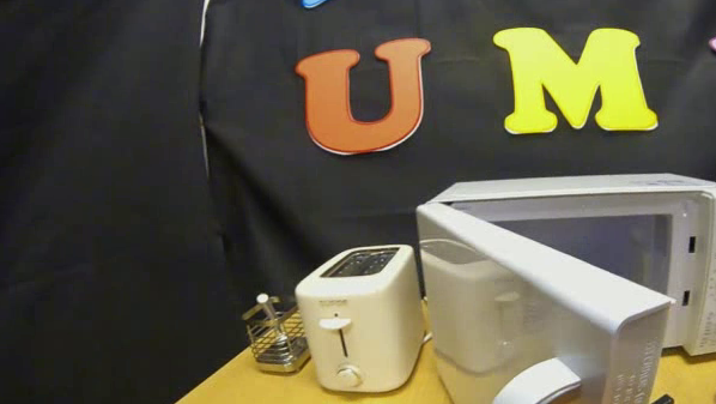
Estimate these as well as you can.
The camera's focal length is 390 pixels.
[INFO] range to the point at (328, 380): 16.4 in
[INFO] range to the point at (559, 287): 5.0 in
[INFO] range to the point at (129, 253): 27.4 in
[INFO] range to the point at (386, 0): 30.9 in
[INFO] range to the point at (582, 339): 4.2 in
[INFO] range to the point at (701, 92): 21.8 in
